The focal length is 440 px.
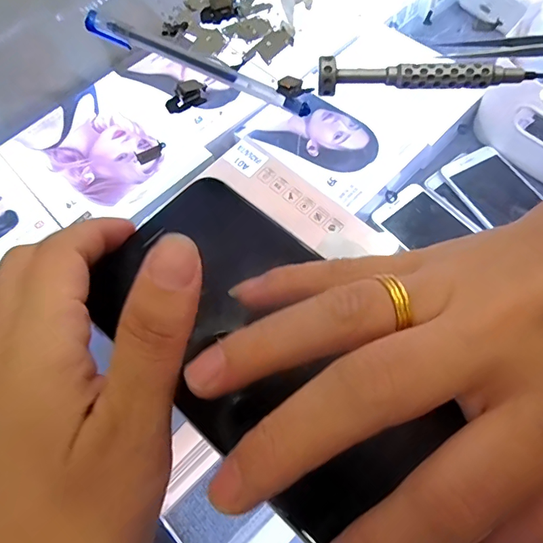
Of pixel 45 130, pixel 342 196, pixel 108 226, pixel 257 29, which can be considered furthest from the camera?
pixel 45 130

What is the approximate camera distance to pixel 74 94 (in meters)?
0.560

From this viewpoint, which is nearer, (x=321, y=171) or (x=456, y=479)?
(x=456, y=479)

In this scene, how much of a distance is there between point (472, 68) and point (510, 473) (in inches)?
7.28

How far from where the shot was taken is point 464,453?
0.098m

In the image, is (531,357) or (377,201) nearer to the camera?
(531,357)

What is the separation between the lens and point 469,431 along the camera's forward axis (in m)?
0.102

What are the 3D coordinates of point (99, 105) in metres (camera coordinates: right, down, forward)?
(-0.213, -0.207, 0.547)

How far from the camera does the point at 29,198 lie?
48.6cm

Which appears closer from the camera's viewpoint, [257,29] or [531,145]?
[257,29]

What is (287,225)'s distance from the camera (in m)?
0.419

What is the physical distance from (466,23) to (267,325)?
70.2 cm

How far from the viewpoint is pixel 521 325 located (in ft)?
0.345

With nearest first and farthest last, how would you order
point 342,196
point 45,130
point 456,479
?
point 456,479
point 342,196
point 45,130

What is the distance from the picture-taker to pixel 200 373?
0.364 feet

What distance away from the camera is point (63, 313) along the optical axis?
123 millimetres

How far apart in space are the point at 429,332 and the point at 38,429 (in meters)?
0.096

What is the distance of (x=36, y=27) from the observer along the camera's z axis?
60.8 cm

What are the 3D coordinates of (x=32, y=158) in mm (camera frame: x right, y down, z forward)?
(-280, -133, 519)

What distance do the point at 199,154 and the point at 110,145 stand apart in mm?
111

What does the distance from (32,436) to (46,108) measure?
1.828ft

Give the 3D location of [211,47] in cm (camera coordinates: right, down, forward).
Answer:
(-3.3, -12.6, 24.7)

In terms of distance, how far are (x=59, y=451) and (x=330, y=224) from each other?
0.345 m
